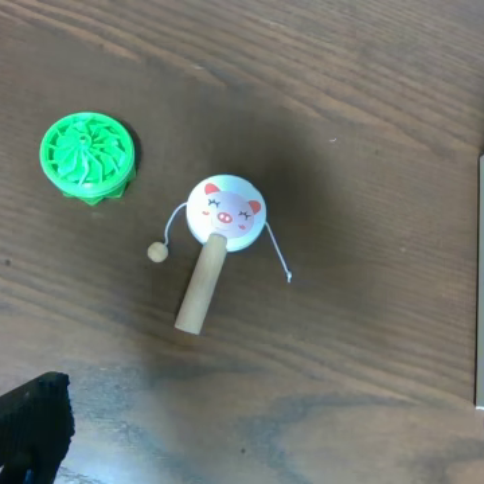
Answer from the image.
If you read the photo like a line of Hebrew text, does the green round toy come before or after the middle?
after
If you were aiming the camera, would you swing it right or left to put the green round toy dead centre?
left
